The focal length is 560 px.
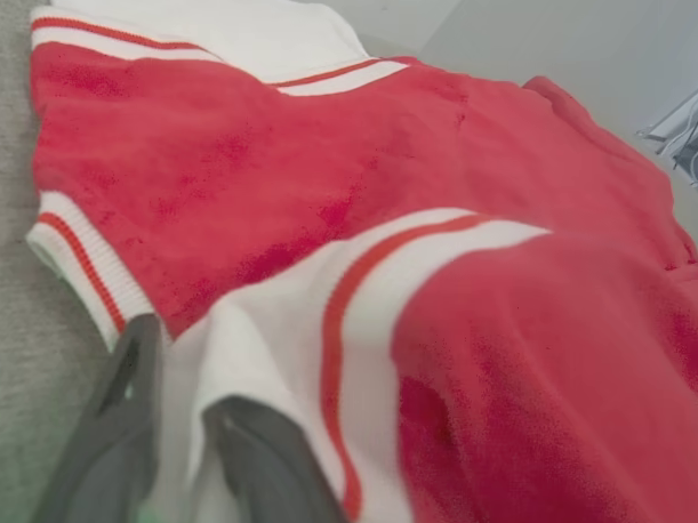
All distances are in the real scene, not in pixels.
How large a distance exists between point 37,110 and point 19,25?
0.149 feet

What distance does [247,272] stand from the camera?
0.12m

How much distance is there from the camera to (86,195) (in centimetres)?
10.9

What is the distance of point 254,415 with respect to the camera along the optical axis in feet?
0.25

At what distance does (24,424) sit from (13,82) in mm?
95

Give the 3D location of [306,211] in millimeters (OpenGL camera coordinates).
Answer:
(-11, 13, -150)

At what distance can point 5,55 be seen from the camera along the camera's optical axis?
0.445 ft

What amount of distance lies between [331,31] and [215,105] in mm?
116

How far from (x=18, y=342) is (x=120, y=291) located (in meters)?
0.02

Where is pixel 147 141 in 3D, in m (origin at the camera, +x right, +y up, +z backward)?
(-0.047, 0.029, -0.127)

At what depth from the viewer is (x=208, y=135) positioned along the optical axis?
5.59 inches

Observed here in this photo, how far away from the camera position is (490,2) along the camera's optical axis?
0.72m

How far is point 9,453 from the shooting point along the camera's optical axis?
0.08 meters

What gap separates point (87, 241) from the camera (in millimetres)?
104

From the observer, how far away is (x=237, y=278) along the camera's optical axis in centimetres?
11.9

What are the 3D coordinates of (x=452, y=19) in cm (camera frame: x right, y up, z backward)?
(12.2, 29.1, -71.0)

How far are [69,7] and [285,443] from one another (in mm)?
158

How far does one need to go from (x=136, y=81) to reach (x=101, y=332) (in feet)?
0.25
